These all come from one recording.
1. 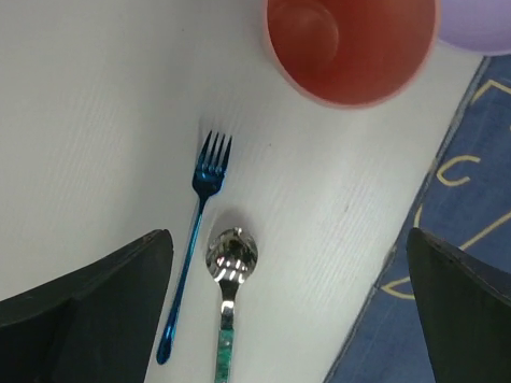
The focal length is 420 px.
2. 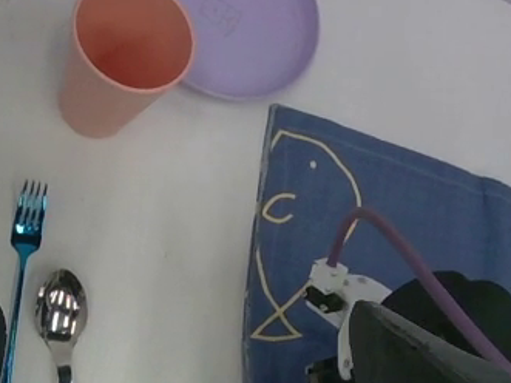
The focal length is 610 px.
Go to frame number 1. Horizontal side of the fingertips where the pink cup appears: right
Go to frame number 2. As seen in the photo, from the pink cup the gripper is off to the right.
